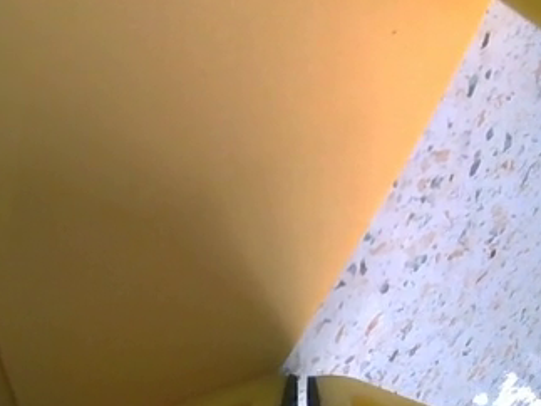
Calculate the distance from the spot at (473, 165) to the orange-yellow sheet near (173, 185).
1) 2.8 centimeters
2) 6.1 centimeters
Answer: 2) 6.1 centimeters
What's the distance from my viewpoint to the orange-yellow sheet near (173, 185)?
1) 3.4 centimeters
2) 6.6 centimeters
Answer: 2) 6.6 centimeters
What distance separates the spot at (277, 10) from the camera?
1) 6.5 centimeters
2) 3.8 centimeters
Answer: 1) 6.5 centimeters
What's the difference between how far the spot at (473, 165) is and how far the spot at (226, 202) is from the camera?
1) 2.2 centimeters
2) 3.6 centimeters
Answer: 2) 3.6 centimeters
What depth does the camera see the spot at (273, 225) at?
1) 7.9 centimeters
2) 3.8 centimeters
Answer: 1) 7.9 centimeters
